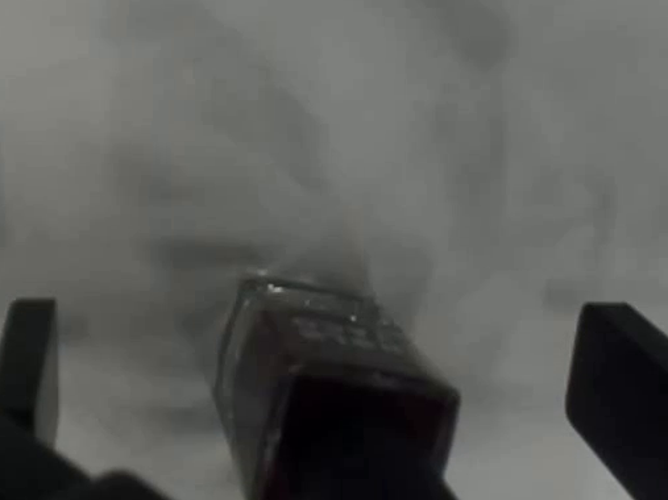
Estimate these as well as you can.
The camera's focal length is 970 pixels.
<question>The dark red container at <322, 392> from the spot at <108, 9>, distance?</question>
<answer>74 mm</answer>
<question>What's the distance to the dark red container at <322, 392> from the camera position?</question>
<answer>147 mm</answer>
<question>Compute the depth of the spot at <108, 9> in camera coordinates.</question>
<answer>162 mm</answer>
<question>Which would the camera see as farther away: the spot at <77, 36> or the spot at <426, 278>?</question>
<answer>the spot at <426, 278></answer>
